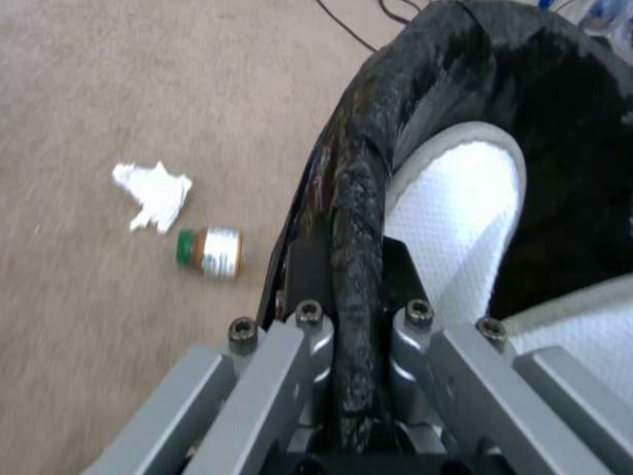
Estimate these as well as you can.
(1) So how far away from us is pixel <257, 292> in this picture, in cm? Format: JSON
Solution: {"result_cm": 51.8}
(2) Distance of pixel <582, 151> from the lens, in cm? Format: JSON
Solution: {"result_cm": 17.7}
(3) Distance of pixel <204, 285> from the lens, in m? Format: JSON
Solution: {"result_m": 0.498}
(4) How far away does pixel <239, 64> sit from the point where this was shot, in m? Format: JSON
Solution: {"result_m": 0.797}
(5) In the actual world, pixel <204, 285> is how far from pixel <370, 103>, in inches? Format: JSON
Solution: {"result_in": 17.3}
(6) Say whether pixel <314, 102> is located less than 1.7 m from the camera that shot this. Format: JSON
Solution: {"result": true}
